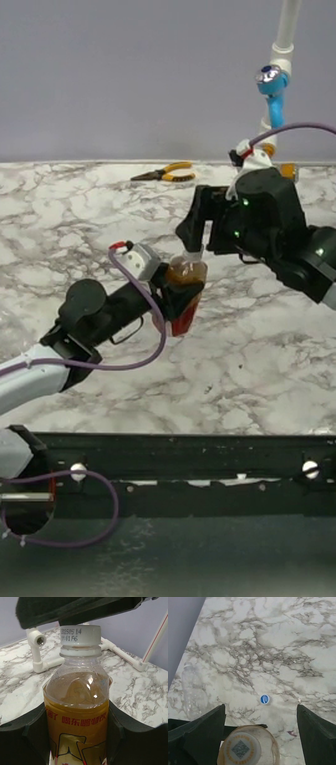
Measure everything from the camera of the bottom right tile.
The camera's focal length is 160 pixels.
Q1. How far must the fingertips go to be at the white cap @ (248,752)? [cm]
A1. 3.9 cm

